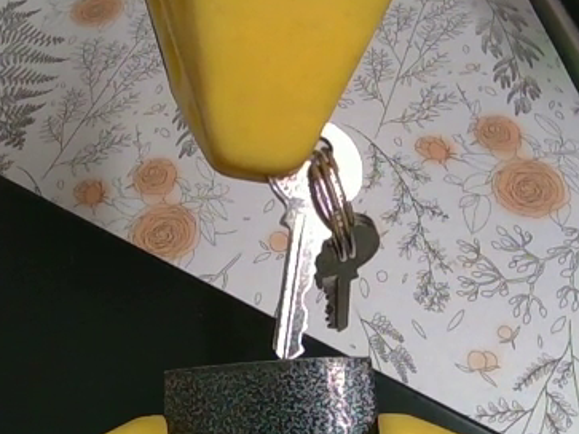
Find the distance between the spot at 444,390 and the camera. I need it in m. Close to 0.285 meters.
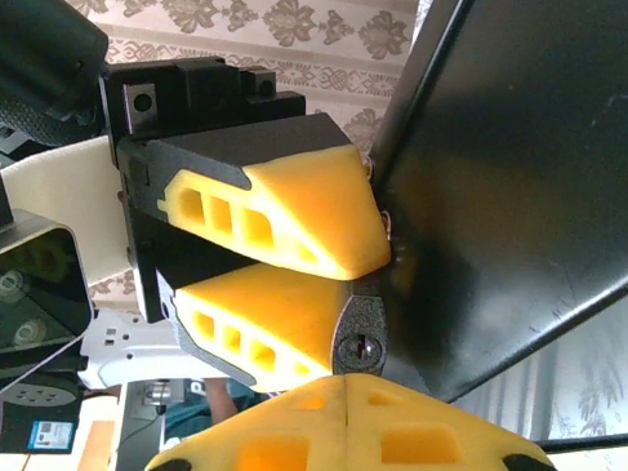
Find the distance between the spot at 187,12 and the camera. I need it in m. Close to 0.668 meters.
